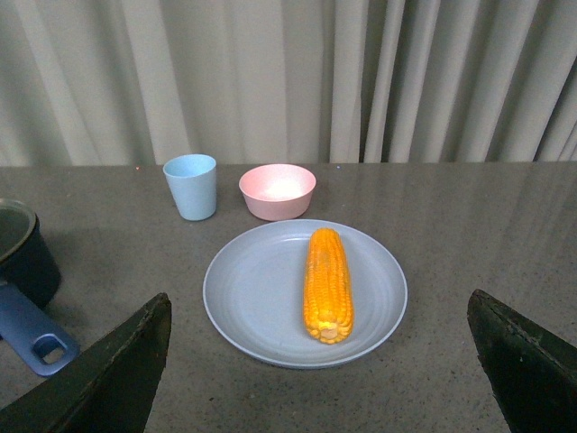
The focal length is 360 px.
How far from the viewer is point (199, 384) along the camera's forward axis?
32.5 centimetres

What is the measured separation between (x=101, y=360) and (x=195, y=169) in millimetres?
509

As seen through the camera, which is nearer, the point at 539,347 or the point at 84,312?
the point at 539,347

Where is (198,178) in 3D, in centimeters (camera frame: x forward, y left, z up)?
(50.3, 12.6, 6.0)

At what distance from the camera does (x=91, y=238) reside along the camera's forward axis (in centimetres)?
51.4

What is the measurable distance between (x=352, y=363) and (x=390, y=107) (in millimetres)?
500

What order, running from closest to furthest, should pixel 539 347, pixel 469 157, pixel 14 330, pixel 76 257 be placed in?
pixel 539 347 → pixel 14 330 → pixel 76 257 → pixel 469 157

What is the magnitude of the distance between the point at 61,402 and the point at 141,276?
1.358 feet

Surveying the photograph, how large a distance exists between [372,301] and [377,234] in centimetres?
14.5

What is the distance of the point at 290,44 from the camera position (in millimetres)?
594

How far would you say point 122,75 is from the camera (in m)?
0.646

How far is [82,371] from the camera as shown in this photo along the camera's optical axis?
6.9 centimetres

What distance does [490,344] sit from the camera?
8.9cm

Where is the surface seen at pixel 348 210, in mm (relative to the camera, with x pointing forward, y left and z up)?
(568, -94, 16)

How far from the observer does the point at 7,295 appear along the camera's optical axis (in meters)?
0.301

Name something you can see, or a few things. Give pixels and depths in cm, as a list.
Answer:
- corn [326,284]: 36.3 cm
- plate [253,289]: 41.8 cm

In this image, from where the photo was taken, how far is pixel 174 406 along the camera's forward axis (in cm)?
30.9

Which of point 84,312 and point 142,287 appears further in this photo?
point 142,287
